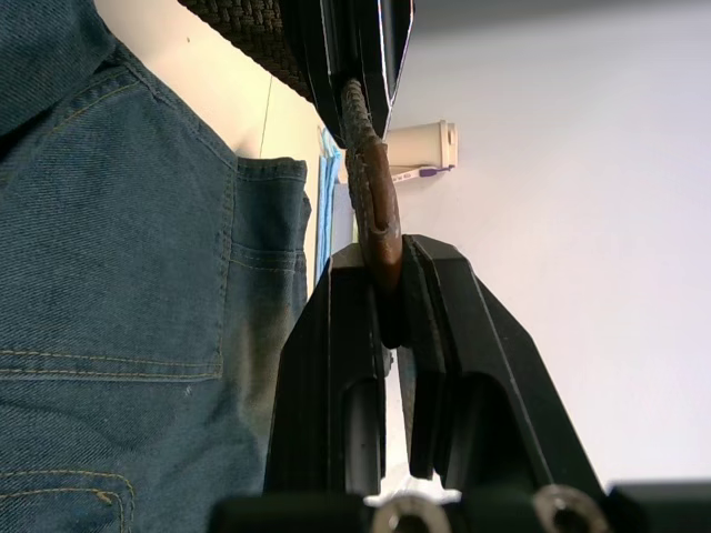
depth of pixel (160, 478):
19.1 cm
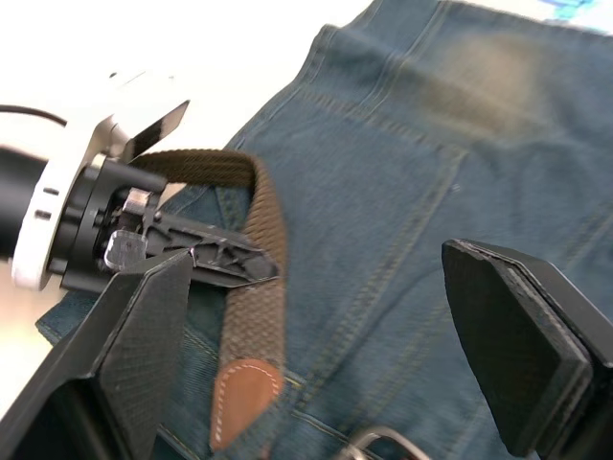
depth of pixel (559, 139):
25.3 cm
